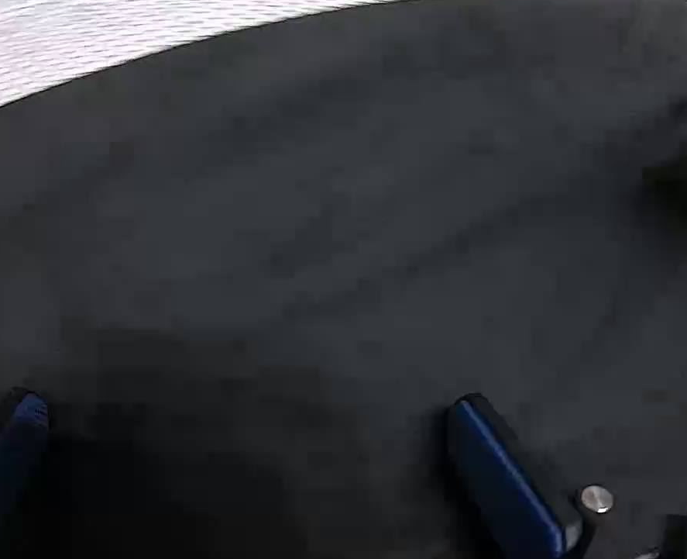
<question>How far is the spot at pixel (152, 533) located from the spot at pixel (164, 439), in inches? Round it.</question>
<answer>~1 inch</answer>
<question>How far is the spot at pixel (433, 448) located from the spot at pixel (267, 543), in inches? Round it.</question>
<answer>~2 inches</answer>
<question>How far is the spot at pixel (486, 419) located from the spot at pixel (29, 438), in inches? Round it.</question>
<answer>~4 inches</answer>
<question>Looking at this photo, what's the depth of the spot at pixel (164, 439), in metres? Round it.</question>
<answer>~0.10 metres</answer>
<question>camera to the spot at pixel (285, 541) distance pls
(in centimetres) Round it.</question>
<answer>~10 centimetres</answer>
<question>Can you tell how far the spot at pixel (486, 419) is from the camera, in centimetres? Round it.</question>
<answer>~10 centimetres</answer>
